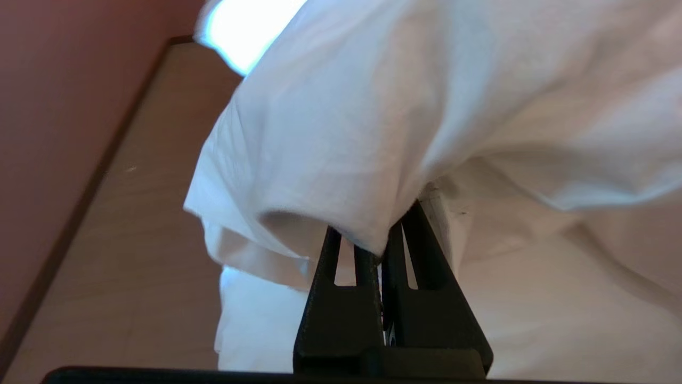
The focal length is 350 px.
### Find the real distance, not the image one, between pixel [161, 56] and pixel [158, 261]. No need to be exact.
Best guess: 137 cm.

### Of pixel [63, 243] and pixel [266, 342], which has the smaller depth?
The closer one is pixel [266, 342].

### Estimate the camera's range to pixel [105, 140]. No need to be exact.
Looks like 130 cm.

